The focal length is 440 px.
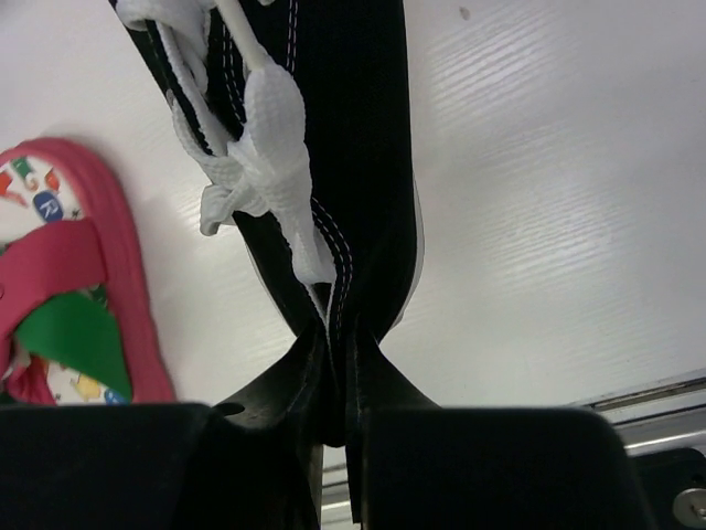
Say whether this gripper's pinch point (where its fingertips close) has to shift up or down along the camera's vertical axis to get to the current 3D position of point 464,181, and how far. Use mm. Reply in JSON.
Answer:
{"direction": "up", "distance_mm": 71}

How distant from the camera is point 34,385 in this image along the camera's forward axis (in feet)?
1.045

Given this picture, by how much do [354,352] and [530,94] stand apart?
203mm

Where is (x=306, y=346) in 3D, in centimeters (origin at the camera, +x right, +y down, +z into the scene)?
(-1.2, 2.0, 11.0)

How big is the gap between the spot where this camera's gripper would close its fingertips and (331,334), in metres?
0.028

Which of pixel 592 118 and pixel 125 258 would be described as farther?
pixel 125 258

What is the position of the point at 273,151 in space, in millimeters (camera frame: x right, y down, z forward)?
(-21, -29, 109)

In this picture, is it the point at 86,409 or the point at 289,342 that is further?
the point at 289,342

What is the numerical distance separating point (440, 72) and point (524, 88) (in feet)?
0.155

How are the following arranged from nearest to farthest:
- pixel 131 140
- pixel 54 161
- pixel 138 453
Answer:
pixel 138 453 → pixel 54 161 → pixel 131 140

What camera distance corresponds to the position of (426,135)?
0.842 ft

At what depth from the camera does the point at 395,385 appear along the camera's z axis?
8.5cm

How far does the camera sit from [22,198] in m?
0.288

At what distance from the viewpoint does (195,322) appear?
0.326 meters

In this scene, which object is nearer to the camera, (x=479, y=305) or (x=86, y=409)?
(x=86, y=409)

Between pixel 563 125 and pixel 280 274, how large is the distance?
0.620 ft

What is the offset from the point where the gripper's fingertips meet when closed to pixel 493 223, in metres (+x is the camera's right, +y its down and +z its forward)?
(0.089, -0.046, 0.113)

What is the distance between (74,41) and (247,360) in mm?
246

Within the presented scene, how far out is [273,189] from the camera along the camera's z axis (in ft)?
0.377

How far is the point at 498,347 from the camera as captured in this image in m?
0.282

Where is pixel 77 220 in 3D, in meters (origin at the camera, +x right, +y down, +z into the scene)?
(-0.177, -0.031, 0.275)

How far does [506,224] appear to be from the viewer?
0.261 metres

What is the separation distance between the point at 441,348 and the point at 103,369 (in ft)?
0.726

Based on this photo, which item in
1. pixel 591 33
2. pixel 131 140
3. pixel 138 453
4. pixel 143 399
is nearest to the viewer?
pixel 138 453

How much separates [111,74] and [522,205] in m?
0.277

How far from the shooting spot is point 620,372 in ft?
0.886

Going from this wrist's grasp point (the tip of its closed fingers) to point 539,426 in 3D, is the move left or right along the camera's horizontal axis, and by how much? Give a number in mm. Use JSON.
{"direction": "right", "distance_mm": 19}
